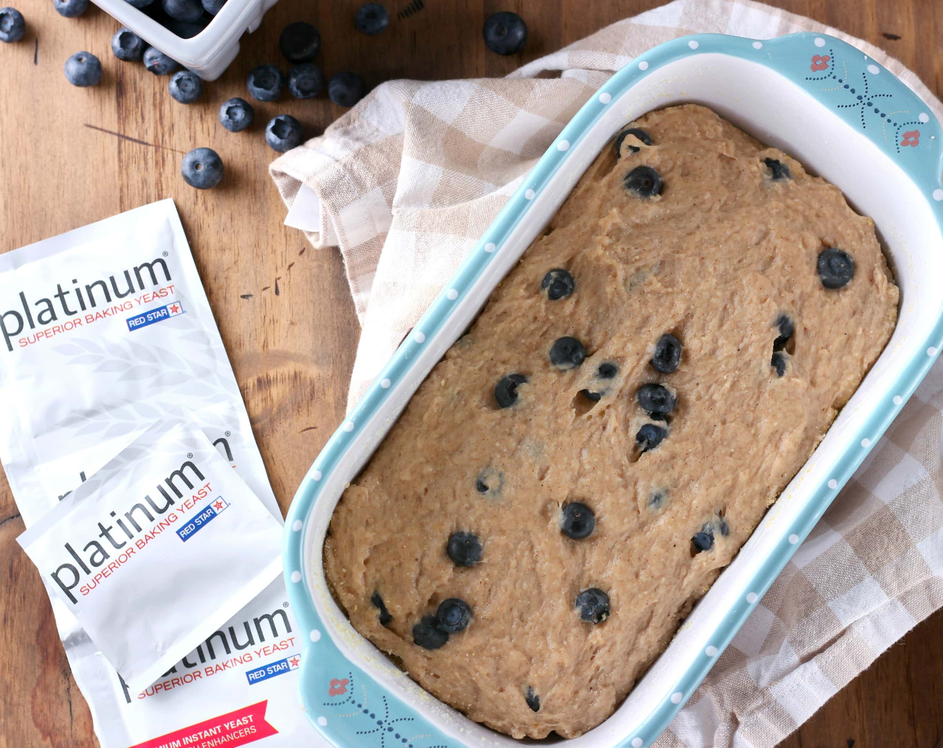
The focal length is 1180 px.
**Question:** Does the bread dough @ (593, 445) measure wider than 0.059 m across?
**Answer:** Yes.

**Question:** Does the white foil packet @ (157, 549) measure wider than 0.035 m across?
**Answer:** Yes.

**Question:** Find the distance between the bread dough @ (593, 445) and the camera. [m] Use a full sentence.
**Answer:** Measured from the camera, the bread dough @ (593, 445) is 0.38 m away.

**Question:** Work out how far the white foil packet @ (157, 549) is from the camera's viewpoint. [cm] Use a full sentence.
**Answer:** In this image, the depth of the white foil packet @ (157, 549) is roughly 43 cm.

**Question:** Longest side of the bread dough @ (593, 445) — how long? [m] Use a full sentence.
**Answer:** The longest measurement of the bread dough @ (593, 445) is around 0.20 m.

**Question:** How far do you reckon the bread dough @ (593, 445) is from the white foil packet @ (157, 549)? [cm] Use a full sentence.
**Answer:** The white foil packet @ (157, 549) lies at a distance from the bread dough @ (593, 445) of about 17 cm.

